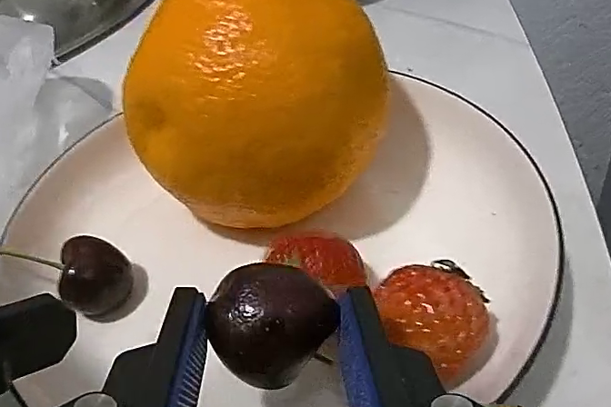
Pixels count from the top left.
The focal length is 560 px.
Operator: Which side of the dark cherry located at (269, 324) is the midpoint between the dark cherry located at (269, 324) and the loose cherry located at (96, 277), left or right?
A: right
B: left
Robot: B
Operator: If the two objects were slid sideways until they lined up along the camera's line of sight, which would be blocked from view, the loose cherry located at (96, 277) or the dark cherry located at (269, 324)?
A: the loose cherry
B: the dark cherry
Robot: A
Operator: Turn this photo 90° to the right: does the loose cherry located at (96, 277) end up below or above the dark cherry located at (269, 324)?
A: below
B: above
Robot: B
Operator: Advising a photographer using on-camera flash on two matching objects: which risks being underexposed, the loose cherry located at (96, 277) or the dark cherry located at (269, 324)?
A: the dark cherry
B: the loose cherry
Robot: B
